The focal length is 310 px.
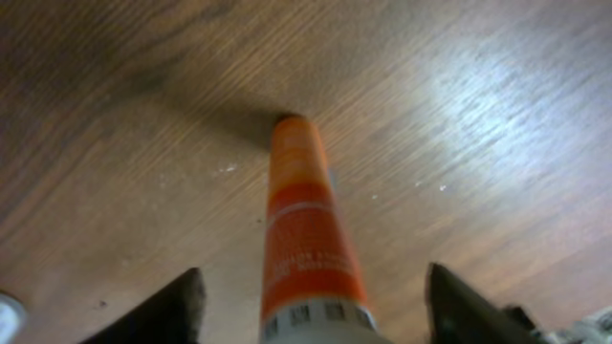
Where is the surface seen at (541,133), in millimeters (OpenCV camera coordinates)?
(148, -23, 191)

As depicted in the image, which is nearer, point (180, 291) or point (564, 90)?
point (180, 291)

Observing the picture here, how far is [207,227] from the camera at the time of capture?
0.206 metres

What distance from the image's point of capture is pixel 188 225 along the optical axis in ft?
0.669

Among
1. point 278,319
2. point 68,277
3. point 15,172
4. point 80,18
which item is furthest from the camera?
point 68,277

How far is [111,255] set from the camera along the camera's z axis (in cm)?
21.1

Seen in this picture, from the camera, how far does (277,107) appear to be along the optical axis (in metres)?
0.171

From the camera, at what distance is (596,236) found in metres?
0.235

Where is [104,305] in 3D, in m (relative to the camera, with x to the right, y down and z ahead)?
(-0.150, 0.102, 0.232)

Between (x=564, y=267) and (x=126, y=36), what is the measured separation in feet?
1.132

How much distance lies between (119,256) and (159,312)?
17.7 centimetres

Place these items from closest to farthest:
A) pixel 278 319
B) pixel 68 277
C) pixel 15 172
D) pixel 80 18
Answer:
pixel 278 319 → pixel 80 18 → pixel 15 172 → pixel 68 277

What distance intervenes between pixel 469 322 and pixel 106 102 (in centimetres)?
18.4

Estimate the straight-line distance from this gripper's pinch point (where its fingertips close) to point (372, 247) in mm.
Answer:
140

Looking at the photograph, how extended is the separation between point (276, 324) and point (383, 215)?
0.161m

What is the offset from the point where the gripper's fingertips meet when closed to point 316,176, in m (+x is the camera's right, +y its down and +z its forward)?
(0.005, -0.033, 0.022)

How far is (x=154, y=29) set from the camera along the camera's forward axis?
149mm

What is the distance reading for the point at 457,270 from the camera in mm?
241

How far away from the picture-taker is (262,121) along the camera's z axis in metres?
0.175

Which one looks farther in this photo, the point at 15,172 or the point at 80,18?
the point at 15,172

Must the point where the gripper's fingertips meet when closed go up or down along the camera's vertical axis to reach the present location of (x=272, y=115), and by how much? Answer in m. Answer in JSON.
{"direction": "up", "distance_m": 0.066}

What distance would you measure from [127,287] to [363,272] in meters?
0.175

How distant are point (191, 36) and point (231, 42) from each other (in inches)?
0.77

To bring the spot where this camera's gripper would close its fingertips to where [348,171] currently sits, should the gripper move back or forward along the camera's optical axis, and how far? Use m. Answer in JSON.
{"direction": "forward", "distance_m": 0.099}

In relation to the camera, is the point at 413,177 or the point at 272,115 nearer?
the point at 272,115

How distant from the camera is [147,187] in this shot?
0.620ft

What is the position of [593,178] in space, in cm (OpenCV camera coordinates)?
(19.8, 0.5, 20.9)
